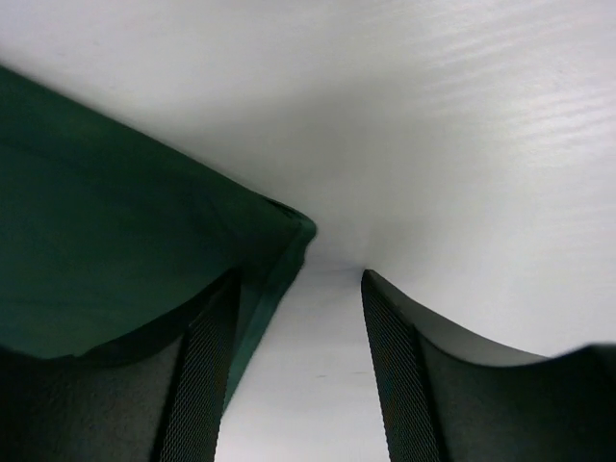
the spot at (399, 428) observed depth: 10 cm
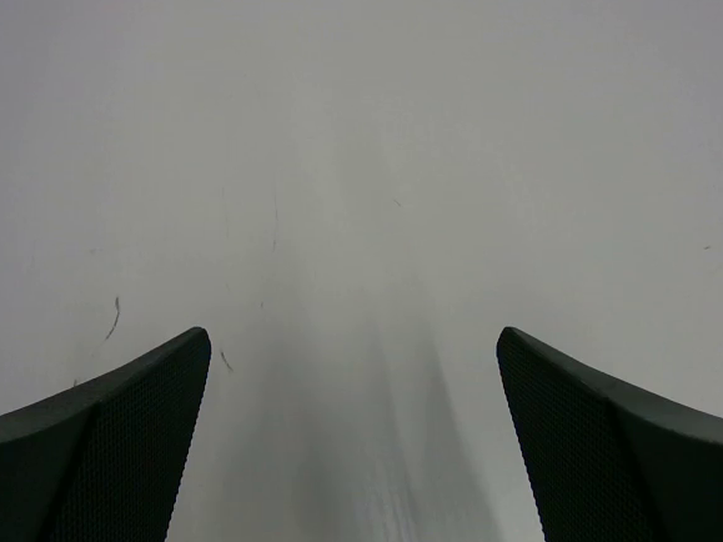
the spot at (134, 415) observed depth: 10 cm
